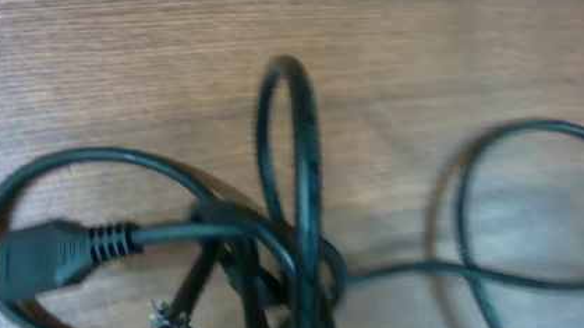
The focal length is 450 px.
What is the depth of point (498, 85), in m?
0.237
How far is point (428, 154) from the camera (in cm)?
22.3
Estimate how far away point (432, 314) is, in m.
0.217
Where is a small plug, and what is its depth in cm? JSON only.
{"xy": [45, 256], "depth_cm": 12.8}
